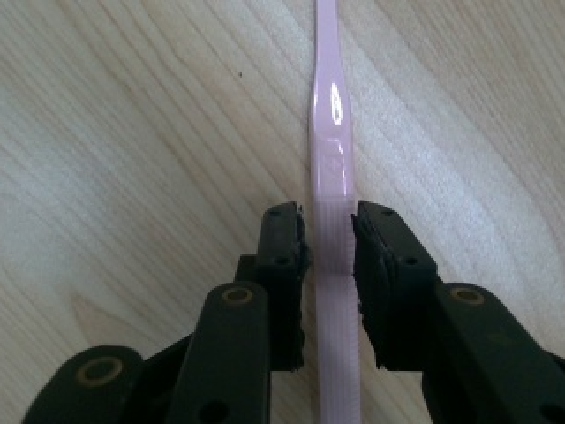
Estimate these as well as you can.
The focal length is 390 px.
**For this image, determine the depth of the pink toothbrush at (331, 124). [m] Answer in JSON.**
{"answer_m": 0.116}

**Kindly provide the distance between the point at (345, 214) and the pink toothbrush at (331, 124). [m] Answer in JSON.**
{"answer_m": 0.030}

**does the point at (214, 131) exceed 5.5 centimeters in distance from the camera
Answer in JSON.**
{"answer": true}

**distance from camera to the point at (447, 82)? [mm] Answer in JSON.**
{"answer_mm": 114}

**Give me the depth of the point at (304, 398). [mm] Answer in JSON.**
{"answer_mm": 126}

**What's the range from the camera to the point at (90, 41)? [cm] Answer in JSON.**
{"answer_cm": 12.0}

